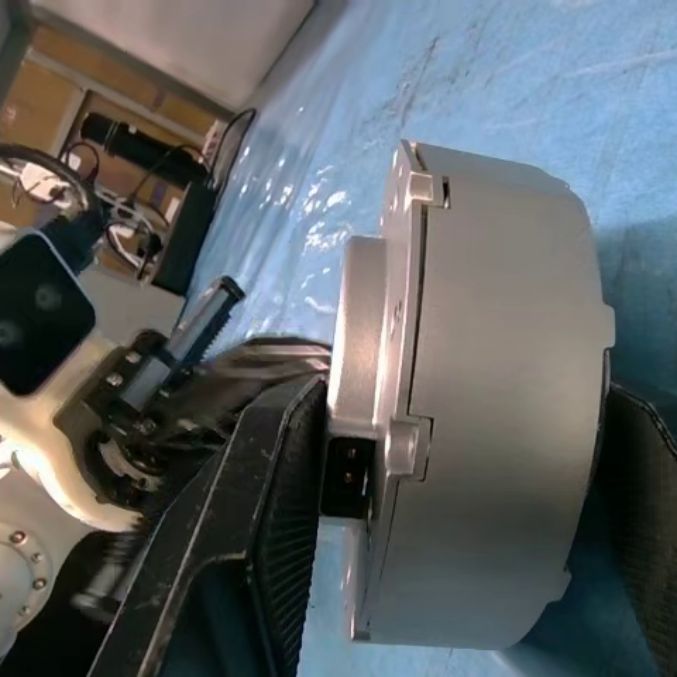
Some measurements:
Prompt: Compute the depth of the closed motor housing in camera coordinates. Give it in mm. No need to be exact.
Response: 75mm

Prompt: To grasp the closed motor housing, what opening width is needed, in mm? No need to be exact.
Response: 41mm

Prompt: What is the longest measurement of the closed motor housing, in mm? No need to be exact.
Response: 86mm

